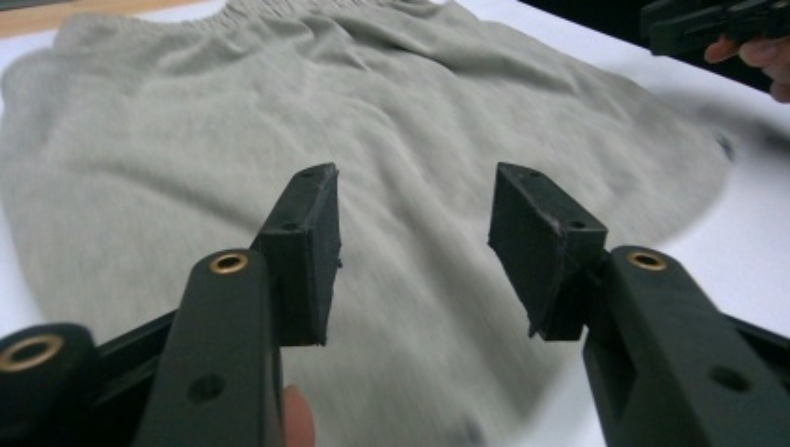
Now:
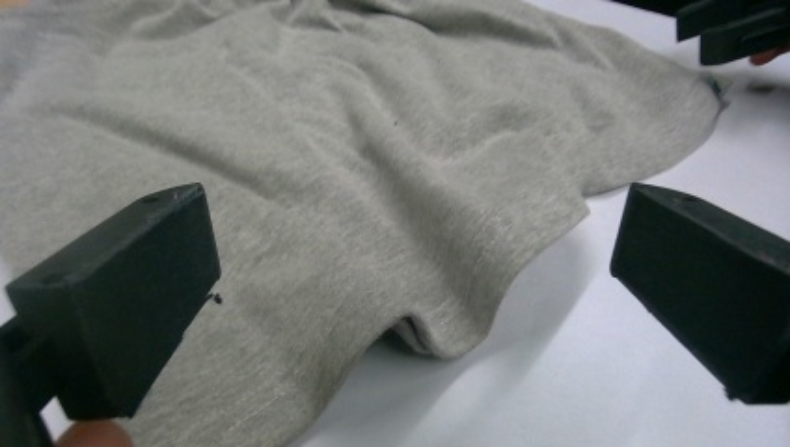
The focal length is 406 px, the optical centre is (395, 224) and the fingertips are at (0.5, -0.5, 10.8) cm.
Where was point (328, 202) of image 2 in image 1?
[371, 273]
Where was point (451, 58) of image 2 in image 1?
[474, 104]
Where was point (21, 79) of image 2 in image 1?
[55, 127]
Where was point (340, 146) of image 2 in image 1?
[373, 205]
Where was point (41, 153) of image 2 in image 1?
[84, 215]
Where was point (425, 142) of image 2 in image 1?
[457, 203]
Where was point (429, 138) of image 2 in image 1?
[460, 198]
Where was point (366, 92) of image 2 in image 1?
[394, 141]
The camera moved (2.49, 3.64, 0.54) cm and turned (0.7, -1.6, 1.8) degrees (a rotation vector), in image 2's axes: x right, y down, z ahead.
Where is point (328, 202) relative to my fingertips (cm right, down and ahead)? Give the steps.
In image 1: (371, 273)
Lens distortion: small
Corrected for the turn = (371, 273) rotated by (-0.7, 1.6, -1.8) degrees = (384, 279)
Parallax in y = 279 - 202 = 77 px
Pixels from centre = 279 - 224 = 55 px
Depth = (focal length * move down - pixels from centre * move ahead) / parallax = (406 * 3.64 - 55 * 0.54) / 77 = (1477.84 - 29.7) / 77 = 1448.14 / 77 = 18.8 cm
Right of the camera = (x - centre x) * depth / focal length = (328 - 395) * 18.8 / 406 = -3.1 cm
Down from the camera = (y - centre y) * depth / focal length = (202 - 224) * 18.8 / 406 = -1.0 cm
From the fingertips = (right, down, depth) - fingertips = (-3.1, -1.0, 18.8) - (0.5, -0.5, 10.8) = (-3.6, -0.5, 8.0) cm
Would closing now pinch that exact spot? no
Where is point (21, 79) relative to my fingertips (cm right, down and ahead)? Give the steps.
In image 1: (55, 127)
Lens distortion: small
Corrected for the turn = (55, 127) rotated by (-0.7, 1.6, -1.8) degrees = (72, 145)
Parallax in y = 145 - 79 = 66 px
Pixels from centre = 145 - 224 = -79 px
Depth = (focal length * move down - pixels from centre * move ahead) / parallax = (406 * 3.64 - (-79) * 0.54) / 66 = (1477.84 - (-42.66)) / 66 = 1520.5 / 66 = 23.0 cm
Right of the camera ≈ -21.4 cm
Down from the camera ≈ -8.3 cm
From the fingertips = (right, down, depth) - fingertips = (-21.4, -8.3, 23.0) - (0.5, -0.5, 10.8) = (-21.9, -7.8, 12.2) cm
Would closing now pinch that exact spot? no
